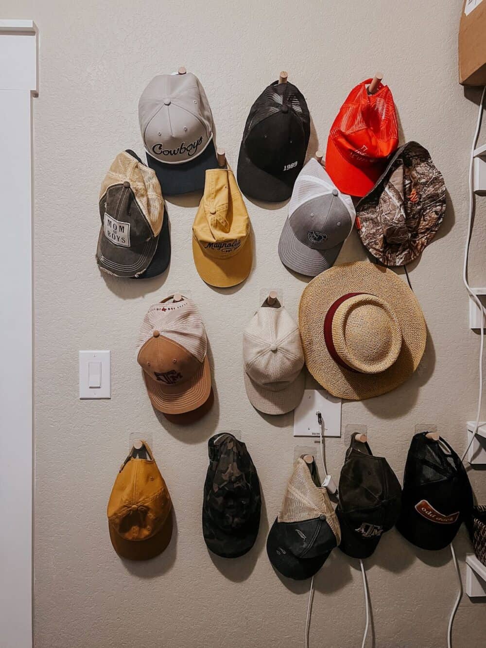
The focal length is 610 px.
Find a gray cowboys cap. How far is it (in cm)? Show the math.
Position in the image: (178, 131)
Edge pixels: (170, 74), (185, 192)
Apparent span = sqrt((185 - 170)^2 + (192 - 74)^2) = 119 px
True span: about 25.4 cm
Depth = focal length * true span / apparent span = 610 * 25.4 / 119 = 130.2 cm
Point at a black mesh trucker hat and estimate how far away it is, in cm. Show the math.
Position in the image: (303, 525)
Edge pixels: (296, 580), (313, 462)
Apparent span = sqrt((313 - 296)^2 + (580 - 462)^2) = 119 px
True span: about 26.4 cm
Depth = focal length * true span / apparent span = 610 * 26.4 / 119 = 135.3 cm
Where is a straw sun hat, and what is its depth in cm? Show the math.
Position in the image: (361, 330)
Edge pixels: (345, 264), (376, 394)
Apparent span = sqrt((376 - 345)^2 + (394 - 264)^2) = 134 px
True span: about 30.5 cm
Depth = focal length * true span / apparent span = 610 * 30.5 / 134 = 138.8 cm
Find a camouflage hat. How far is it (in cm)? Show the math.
Position in the image: (231, 498)
Edge pixels: (228, 433), (232, 556)
Apparent span = sqrt((232 - 228)^2 + (556 - 433)^2) = 123 px
True span: about 27.3 cm
Depth = focal length * true span / apparent span = 610 * 27.3 / 123 = 135.4 cm
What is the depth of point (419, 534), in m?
1.380
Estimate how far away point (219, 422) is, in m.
1.391
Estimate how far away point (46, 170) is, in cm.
136.4
